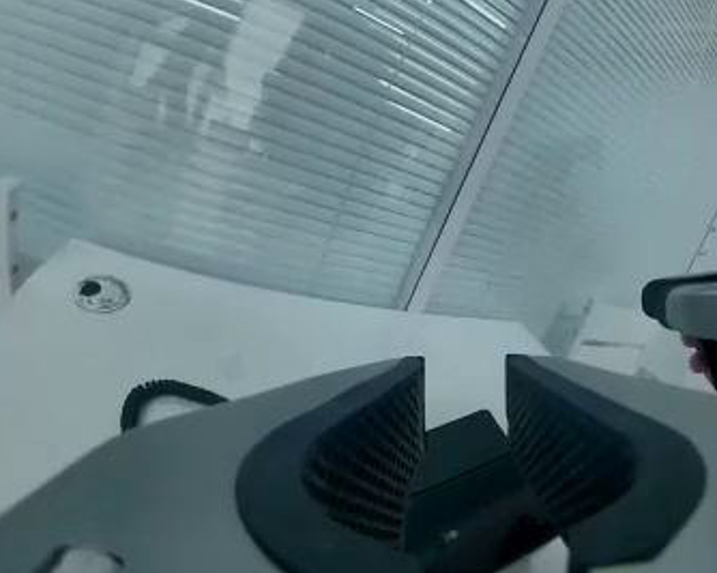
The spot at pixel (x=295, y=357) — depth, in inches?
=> 16.4
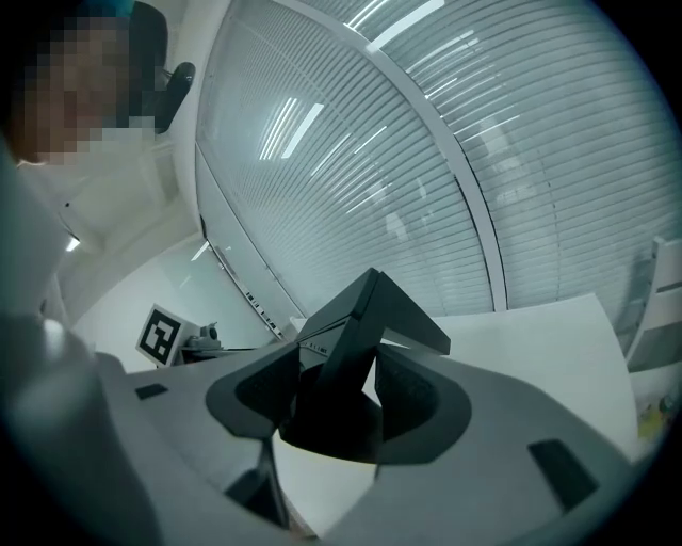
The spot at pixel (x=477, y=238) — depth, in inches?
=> 12.4
